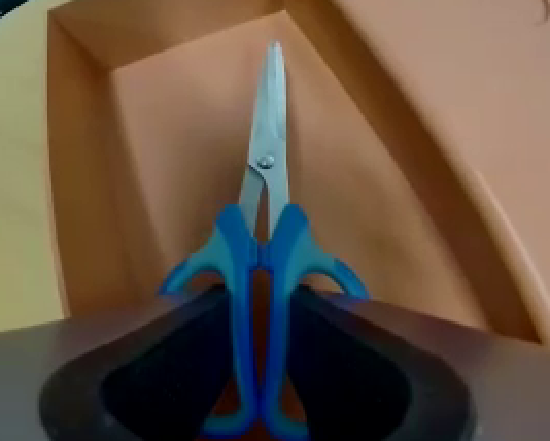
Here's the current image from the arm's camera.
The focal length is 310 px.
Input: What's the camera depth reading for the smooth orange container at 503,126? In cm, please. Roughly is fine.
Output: 9
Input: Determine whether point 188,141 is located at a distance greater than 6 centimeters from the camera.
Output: Yes.
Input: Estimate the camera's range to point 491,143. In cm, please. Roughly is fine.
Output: 8
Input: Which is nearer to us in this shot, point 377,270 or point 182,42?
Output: point 377,270
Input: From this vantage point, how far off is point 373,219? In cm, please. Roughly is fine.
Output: 14
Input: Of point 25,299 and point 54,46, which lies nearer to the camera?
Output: point 54,46
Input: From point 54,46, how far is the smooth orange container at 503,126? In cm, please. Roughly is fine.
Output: 19
